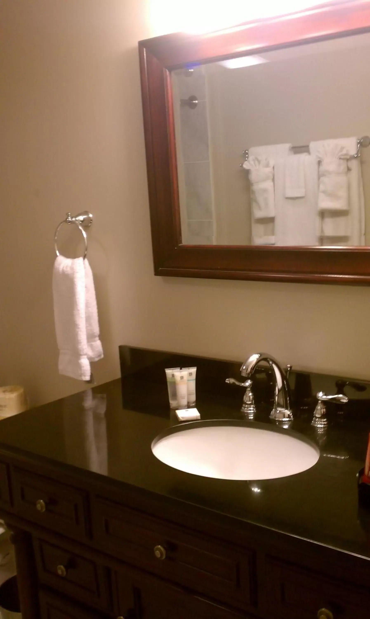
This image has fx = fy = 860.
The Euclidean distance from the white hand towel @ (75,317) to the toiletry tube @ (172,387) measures 1.3 feet.
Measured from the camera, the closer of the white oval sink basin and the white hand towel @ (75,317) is the white oval sink basin.
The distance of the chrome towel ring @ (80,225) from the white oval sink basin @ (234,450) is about 2.8 feet.
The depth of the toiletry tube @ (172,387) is 7.3 feet.
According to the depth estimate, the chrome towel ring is 8.3 feet from the camera.
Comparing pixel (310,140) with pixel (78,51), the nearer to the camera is pixel (310,140).
